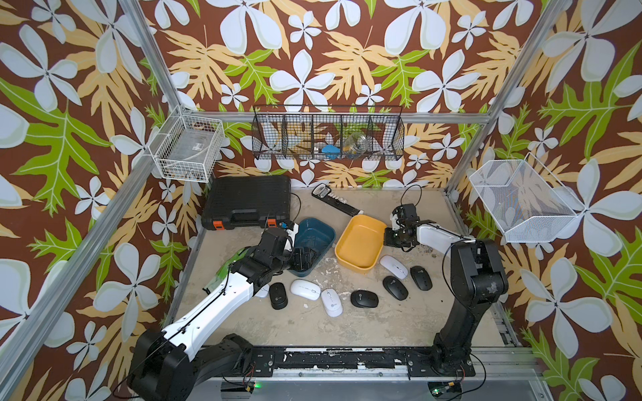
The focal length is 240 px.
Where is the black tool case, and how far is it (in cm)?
(236, 201), 108.9 cm
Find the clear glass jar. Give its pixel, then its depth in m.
(355, 147), 0.891 m
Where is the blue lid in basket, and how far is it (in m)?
(332, 152), 0.954 m
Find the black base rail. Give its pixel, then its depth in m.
(418, 362), 0.752 m
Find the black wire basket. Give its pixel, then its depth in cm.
(303, 132), 98.8 cm
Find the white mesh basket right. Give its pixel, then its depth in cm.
(521, 197), 82.1 cm
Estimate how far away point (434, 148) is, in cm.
108.3
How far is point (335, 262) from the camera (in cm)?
97.7
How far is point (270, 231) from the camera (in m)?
0.631
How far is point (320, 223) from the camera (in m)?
1.017
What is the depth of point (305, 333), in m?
0.818
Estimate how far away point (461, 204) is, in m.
1.187
